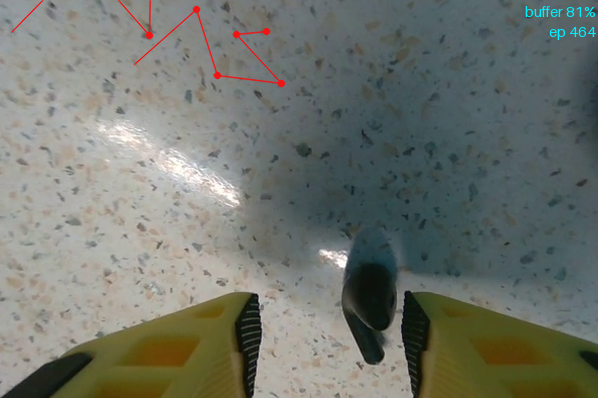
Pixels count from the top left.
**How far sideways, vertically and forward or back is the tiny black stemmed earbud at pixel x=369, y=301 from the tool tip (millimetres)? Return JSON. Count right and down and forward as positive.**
{"right_mm": 9, "down_mm": -1, "forward_mm": 2}

